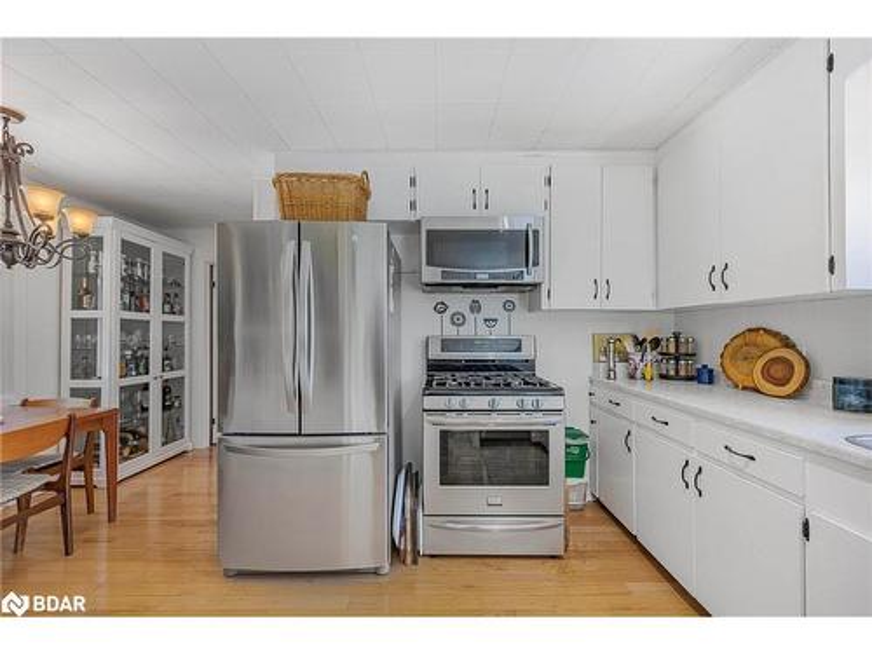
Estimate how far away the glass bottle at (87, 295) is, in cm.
387.5
